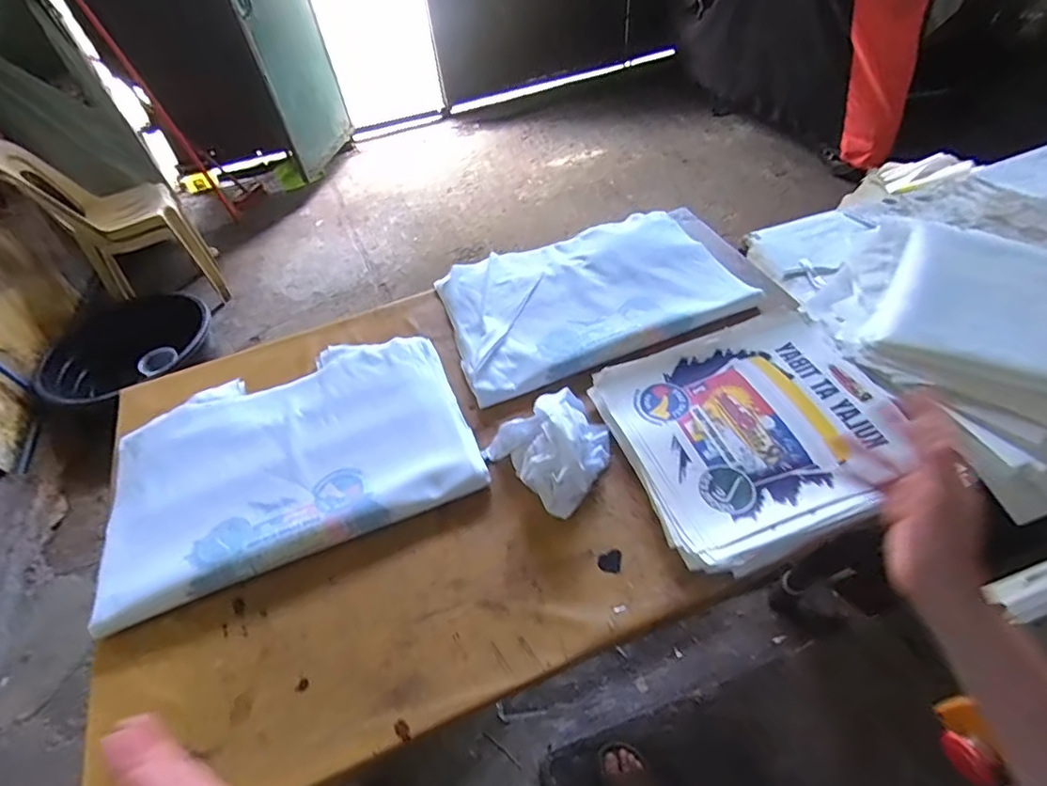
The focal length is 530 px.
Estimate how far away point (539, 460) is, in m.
0.751
